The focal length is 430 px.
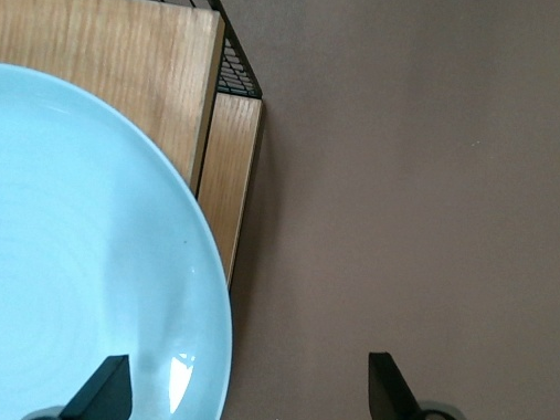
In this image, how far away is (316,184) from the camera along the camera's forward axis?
31.7 centimetres

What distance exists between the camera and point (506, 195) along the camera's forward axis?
30.9cm

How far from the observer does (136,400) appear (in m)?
0.157

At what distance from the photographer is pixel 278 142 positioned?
315mm

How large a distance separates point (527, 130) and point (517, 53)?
56mm

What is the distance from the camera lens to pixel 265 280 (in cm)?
32.1

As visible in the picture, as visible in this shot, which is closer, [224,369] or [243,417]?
[224,369]

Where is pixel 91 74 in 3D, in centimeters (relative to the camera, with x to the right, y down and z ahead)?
(-7.1, -5.1, 15.9)

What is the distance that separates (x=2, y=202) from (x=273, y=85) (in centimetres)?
20.4

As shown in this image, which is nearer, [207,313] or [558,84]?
[207,313]

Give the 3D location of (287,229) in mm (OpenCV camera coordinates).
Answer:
(6, 14, 319)

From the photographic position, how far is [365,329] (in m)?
0.320

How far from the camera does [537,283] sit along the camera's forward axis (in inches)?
12.26

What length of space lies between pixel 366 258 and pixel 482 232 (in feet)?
0.283

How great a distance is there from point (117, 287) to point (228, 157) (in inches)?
5.82

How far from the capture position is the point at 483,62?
305 mm

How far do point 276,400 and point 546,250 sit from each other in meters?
0.228

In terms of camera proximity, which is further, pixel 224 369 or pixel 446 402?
pixel 446 402

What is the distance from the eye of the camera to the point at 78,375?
0.161 meters

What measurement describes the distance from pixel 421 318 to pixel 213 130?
20.3cm

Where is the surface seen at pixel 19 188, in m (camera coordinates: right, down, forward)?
(-0.098, -0.008, 0.158)
